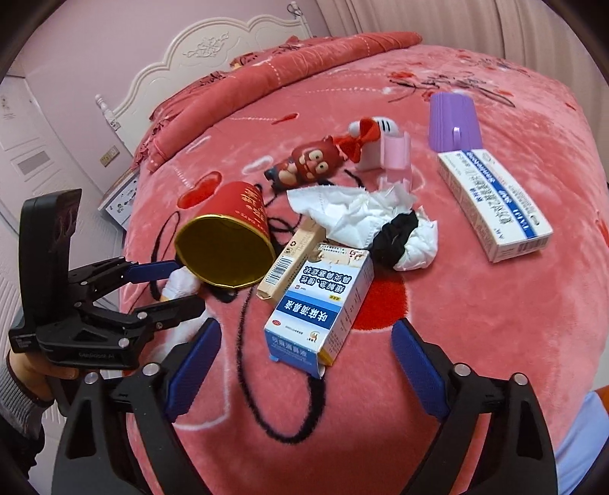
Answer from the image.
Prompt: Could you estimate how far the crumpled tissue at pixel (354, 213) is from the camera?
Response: 5.4 inches

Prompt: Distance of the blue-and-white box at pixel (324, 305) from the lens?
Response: 4.8 inches

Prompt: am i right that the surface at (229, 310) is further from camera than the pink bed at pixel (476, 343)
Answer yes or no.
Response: yes

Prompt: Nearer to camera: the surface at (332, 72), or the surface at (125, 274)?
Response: the surface at (125, 274)

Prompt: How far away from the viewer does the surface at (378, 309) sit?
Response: 5.3 inches

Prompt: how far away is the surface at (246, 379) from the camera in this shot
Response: 5.3 inches

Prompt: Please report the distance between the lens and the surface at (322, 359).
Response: 4.5 inches

